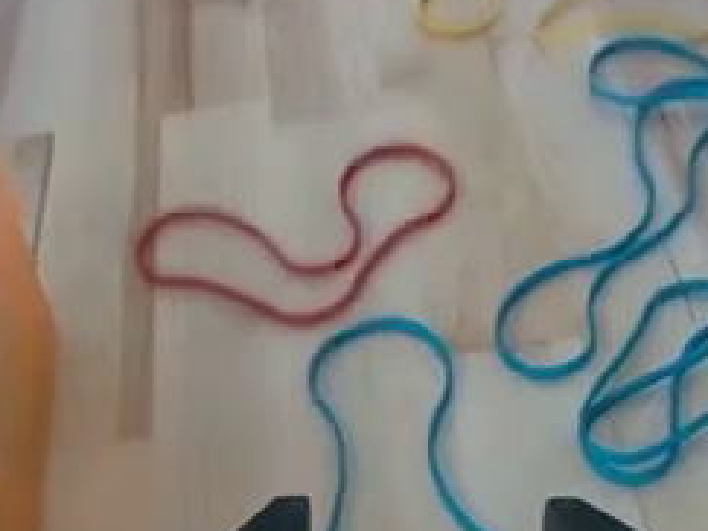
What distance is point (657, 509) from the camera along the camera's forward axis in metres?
0.241

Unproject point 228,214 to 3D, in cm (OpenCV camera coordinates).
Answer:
(-4.4, -1.7, 33.8)

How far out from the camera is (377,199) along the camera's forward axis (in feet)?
1.099

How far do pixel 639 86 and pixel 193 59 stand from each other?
0.590ft

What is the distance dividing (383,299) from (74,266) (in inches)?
4.36

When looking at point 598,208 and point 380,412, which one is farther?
point 598,208

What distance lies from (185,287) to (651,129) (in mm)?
172

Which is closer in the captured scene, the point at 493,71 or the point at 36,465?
the point at 36,465

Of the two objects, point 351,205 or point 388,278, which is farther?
point 351,205

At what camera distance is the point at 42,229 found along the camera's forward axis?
13.59 inches

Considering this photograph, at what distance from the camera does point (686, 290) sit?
29.0cm

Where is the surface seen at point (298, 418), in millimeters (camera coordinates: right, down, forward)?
(-16, 45, 274)

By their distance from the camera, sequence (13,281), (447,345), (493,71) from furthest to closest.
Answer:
(493,71) > (447,345) > (13,281)

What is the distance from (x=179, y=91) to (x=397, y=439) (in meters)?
0.193

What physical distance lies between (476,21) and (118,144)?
153 mm

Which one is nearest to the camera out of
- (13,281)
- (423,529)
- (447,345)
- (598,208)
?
(423,529)

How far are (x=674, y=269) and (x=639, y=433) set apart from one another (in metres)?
0.063

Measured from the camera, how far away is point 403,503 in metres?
0.251

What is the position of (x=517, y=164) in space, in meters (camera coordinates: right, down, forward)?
(0.057, -0.034, 0.338)

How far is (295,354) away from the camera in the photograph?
29.1cm

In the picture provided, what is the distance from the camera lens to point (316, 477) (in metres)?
0.260

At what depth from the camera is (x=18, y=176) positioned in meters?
0.368

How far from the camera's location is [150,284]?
32.0 centimetres
